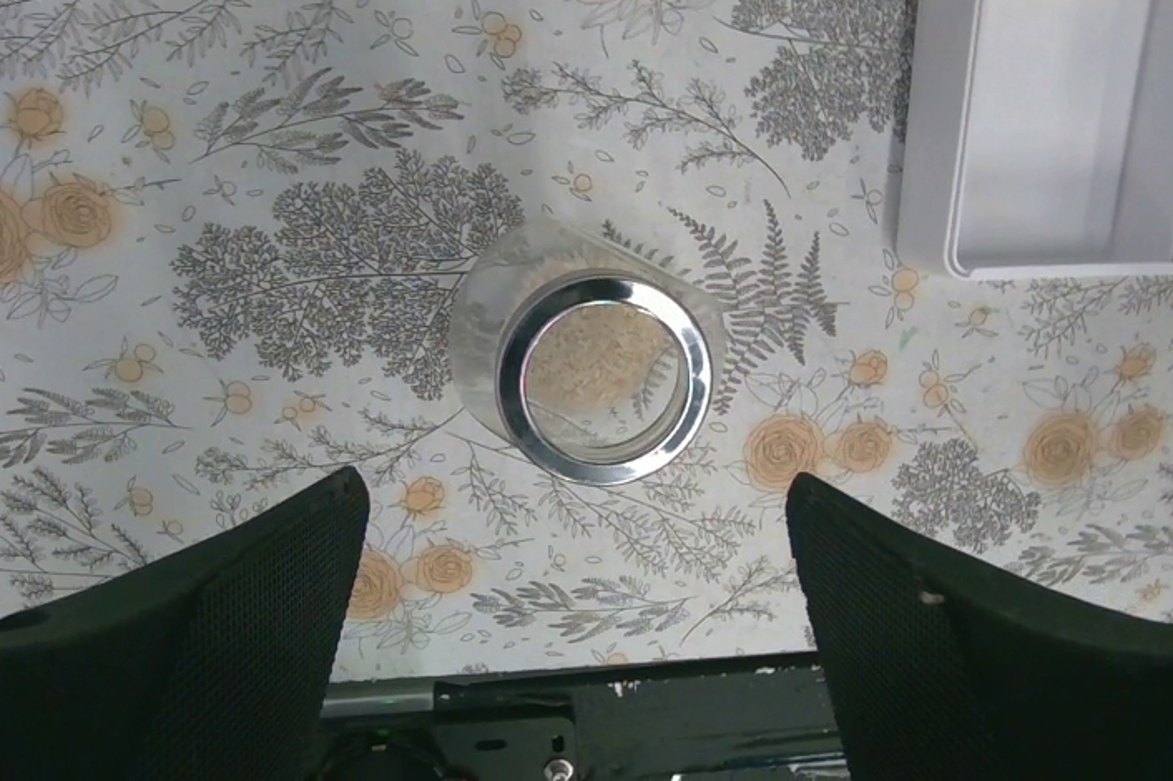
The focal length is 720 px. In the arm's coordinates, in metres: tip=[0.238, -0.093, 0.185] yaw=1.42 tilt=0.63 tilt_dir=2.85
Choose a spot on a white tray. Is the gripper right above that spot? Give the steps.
White tray: at (1059, 183)
Spot straight below the gripper: (543, 335)
Gap right in the image ≈ 0.236 m
Gap up in the image ≈ 0.067 m
Image right, in the arm's axes = (cos(yaw), sin(yaw)) = (cos(1.42), sin(1.42)) = (0.150, 0.989)
Image up, in the arm's axes = (-sin(yaw), cos(yaw)) = (-0.989, 0.150)
Move = gap right * image right + gap up * image up = 0.236 * (0.150, 0.989) + 0.067 * (-0.989, 0.150) = (-0.031, 0.243) m
New position = tip + move = (0.238, -0.093) + (-0.031, 0.243) = (0.207, 0.150) m
Distance to move = sqrt((-0.031)^2 + 0.243^2) = 0.245 m
Lined up (within 0.02 m)? 0.245 >= 0.02, so no
